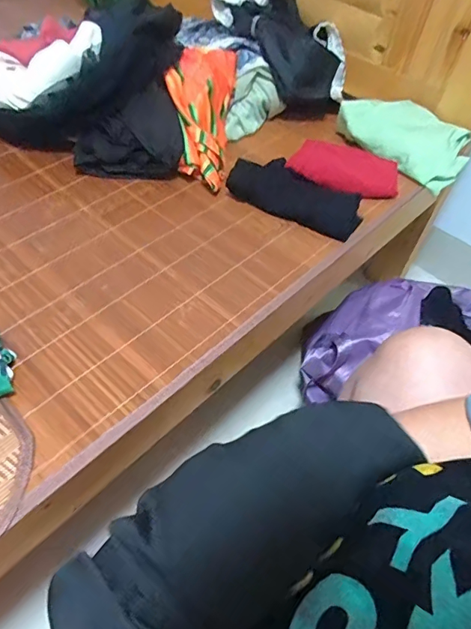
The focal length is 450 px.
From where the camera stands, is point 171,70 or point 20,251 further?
point 171,70

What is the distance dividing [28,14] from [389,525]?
64.06 inches

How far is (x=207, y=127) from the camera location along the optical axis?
29.17 inches

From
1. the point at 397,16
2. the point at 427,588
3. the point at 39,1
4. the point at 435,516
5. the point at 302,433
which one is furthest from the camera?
the point at 39,1

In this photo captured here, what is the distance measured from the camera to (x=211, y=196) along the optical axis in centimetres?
72.6

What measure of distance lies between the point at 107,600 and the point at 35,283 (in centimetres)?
46.5

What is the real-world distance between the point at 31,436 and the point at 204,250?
32.7cm

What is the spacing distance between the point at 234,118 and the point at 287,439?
0.70 m

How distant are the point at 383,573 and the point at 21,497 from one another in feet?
1.08

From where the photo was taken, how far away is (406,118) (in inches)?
32.20

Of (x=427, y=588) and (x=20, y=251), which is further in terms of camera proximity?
(x=20, y=251)

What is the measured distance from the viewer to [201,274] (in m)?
0.61

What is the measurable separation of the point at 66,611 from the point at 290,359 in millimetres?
828

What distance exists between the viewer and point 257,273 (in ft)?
1.98

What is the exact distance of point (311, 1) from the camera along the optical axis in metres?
0.96

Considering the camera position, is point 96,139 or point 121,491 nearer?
point 96,139

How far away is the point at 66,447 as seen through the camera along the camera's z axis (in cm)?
43.8

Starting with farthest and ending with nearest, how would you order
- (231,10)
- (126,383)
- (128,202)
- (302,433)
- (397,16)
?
(231,10), (397,16), (128,202), (126,383), (302,433)

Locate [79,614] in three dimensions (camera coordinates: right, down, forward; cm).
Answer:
(-7.4, 14.2, 20.7)

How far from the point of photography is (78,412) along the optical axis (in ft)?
1.52

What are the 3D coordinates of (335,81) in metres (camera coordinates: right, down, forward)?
(0.201, -0.467, 0.930)

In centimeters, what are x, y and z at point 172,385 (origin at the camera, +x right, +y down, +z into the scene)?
(-6.9, 7.8, 48.6)

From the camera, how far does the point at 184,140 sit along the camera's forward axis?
28.31 inches
